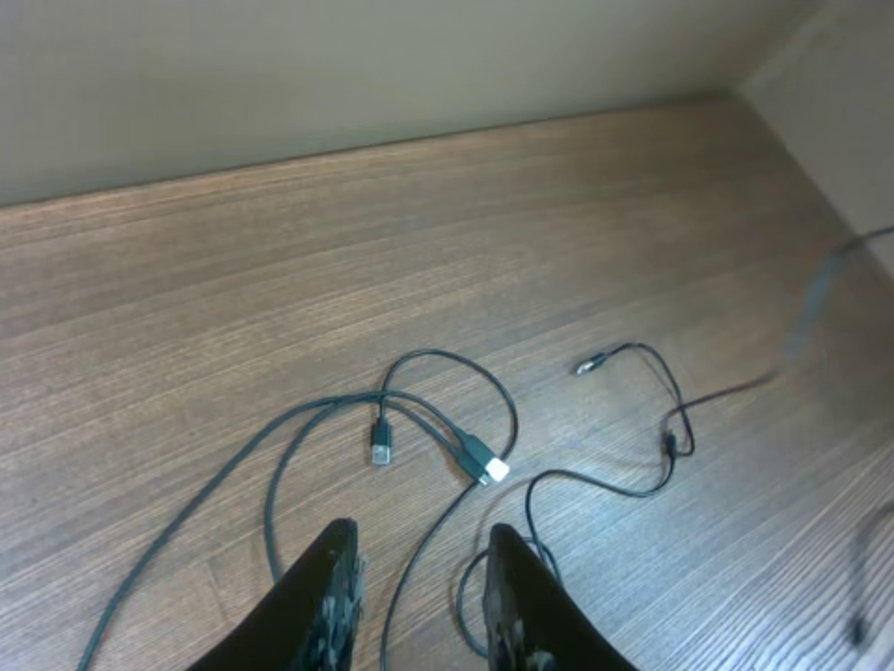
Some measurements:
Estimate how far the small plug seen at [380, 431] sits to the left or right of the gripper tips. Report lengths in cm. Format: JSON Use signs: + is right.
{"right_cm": -3.6}
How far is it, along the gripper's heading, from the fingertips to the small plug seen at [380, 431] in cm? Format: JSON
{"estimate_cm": 29.9}
